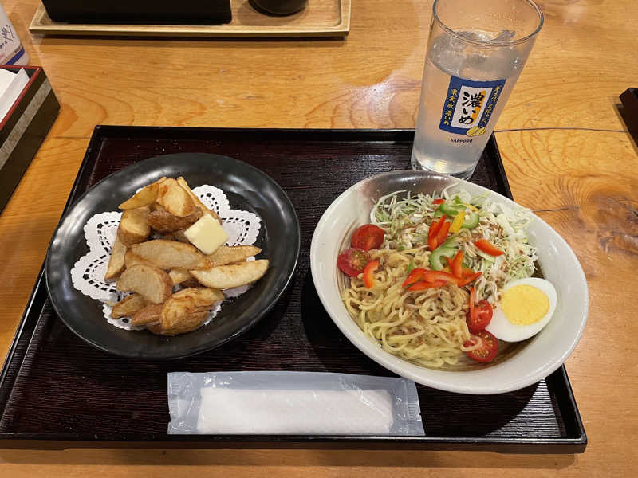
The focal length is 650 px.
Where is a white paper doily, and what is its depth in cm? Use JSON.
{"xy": [108, 234], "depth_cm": 56.5}
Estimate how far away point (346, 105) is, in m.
0.737
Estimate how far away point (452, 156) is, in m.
0.619
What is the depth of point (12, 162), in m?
0.643
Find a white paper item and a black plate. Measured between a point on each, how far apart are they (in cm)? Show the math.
White paper item: at (292, 404), depth ~ 49.5 cm
Black plate: at (232, 311), depth ~ 51.7 cm
Offset across the image ~ 8.4 cm
Depth offset = 51.7 - 49.5 = 2.2 cm
Total distance = sqrt(offset across the image**2 + depth offset**2) = sqrt(8.4**2 + 2.2**2) = 8.7 cm
